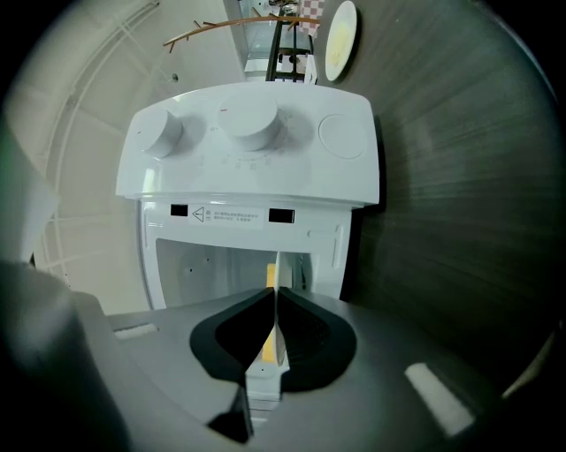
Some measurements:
depth from camera for the spot at (328, 259) 4.7 inches.
From where this photo was taken, how far away is the spot at (282, 224)? 4.6 inches.
What's the range from the camera to the spot at (271, 197)? 3.7 inches.
Of the spot at (333, 177) and the spot at (283, 227), which has the smaller depth? The spot at (333, 177).
How far away from the viewer does the spot at (178, 233) sit? 4.6 inches.
Find the distance between the spot at (219, 221) and the camera. 4.6 inches.
